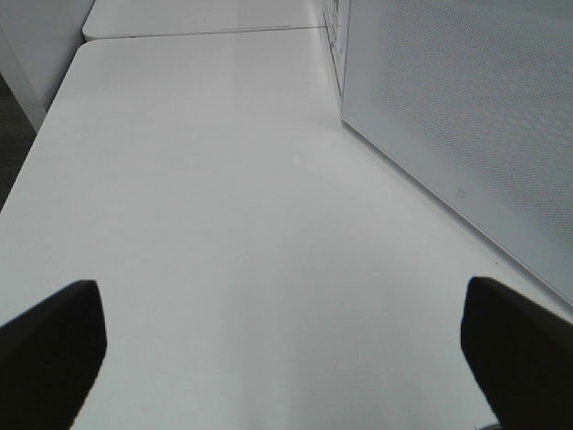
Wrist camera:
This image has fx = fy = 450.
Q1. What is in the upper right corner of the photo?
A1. It is a grey upright panel with a fine mesh-like texture.

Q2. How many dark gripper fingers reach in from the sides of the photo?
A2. There are two dark gripper fingers.

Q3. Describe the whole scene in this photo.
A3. A smooth, pale, empty surface fills most of the view, with a grey textured panel standing along its right side. Two dark, rounded gripper fingers reach in from the lower left and lower right. Another pale surface with a rounded corner can be seen beyond the far edge.

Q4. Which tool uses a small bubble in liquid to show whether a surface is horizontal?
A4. A spirit level uses a bubble in liquid to show whether a surface is horizontal.

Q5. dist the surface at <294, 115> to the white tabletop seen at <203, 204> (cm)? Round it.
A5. 17

